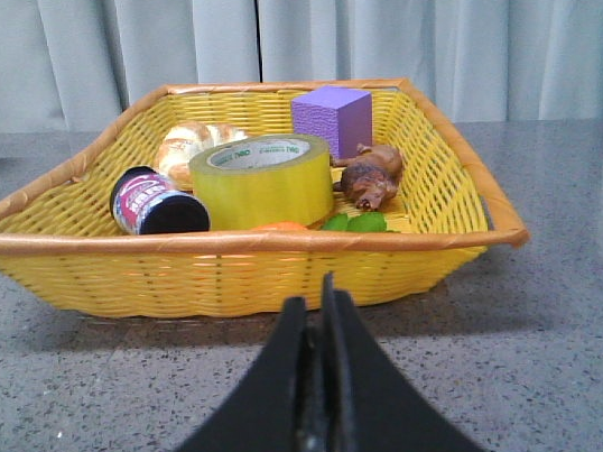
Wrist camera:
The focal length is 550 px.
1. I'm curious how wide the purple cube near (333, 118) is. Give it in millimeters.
81
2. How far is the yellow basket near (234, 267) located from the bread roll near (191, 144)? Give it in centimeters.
24.8
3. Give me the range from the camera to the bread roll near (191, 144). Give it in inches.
19.6
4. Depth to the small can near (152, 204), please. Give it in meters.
0.348
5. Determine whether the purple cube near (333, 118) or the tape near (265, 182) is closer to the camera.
tape
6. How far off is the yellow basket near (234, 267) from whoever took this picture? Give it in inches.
10.8
